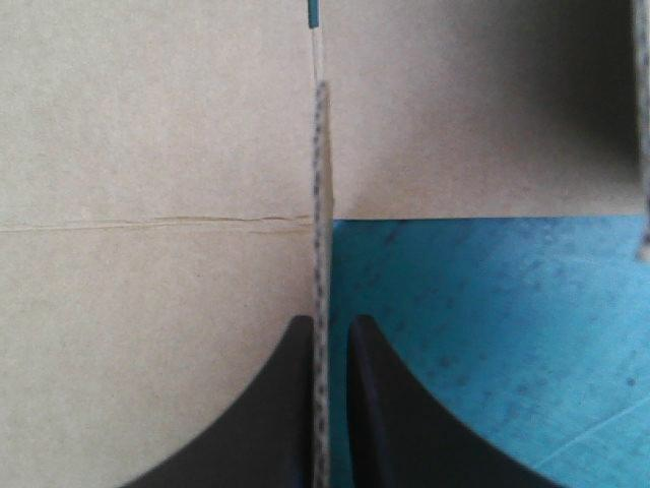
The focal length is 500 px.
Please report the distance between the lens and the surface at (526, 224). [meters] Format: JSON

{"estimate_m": 0.150}

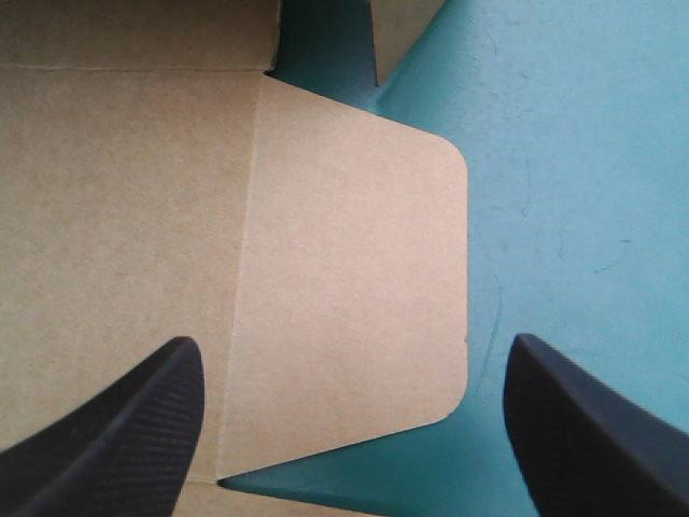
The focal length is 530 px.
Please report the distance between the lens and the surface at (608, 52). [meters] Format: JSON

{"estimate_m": 0.250}

